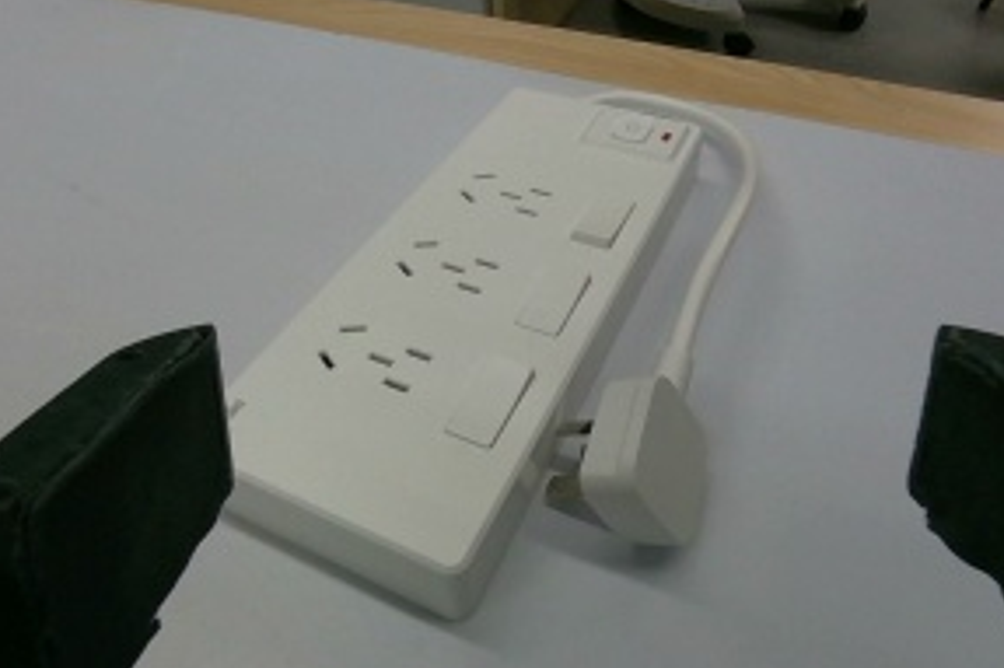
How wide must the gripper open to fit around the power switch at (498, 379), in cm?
1.6

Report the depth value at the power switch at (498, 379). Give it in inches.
8.4

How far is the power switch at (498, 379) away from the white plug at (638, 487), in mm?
52

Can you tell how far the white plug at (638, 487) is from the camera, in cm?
18.0

